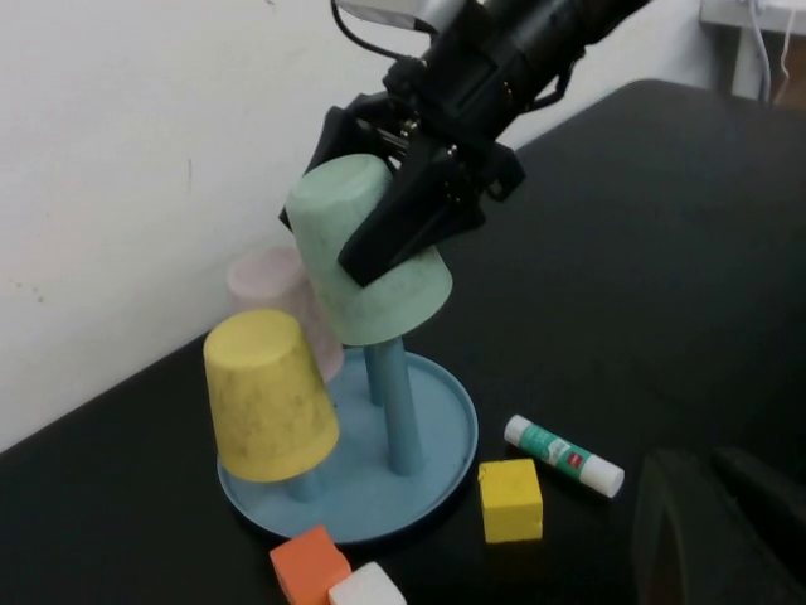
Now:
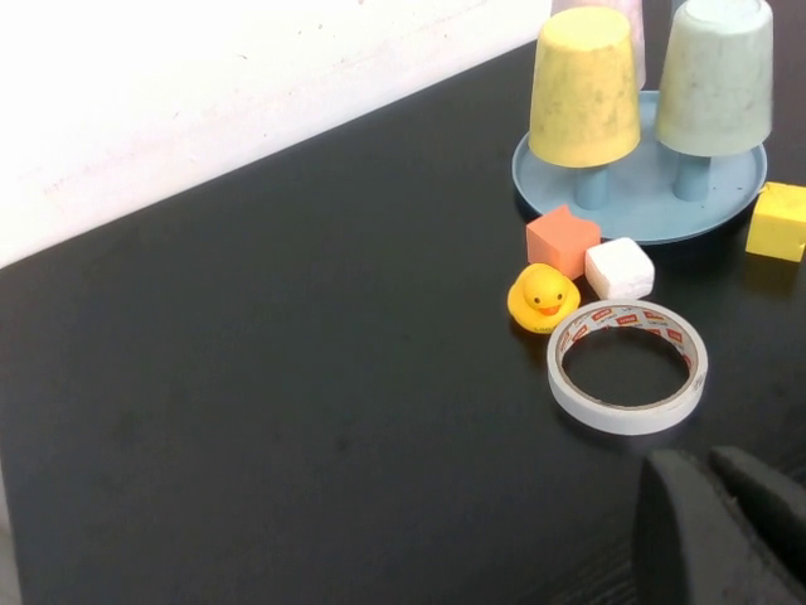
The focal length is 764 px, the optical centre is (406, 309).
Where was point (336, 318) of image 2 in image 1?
out of view
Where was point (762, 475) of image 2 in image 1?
on the gripper
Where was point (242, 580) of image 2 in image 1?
out of view
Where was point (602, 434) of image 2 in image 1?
out of view
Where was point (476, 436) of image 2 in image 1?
out of view
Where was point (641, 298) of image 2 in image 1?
out of view
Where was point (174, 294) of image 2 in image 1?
out of view
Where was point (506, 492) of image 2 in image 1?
out of view
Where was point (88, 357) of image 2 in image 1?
out of view
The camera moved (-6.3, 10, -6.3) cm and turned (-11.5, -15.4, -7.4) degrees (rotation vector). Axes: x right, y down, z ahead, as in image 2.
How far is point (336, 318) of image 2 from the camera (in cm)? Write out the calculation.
Match in image 1: out of view, so can't triangulate
Depth ≈ 54.3 cm
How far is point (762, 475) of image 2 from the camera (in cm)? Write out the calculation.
Match in image 1: it moves with the camera, so can't triangulate
Depth ≈ 10.3 cm
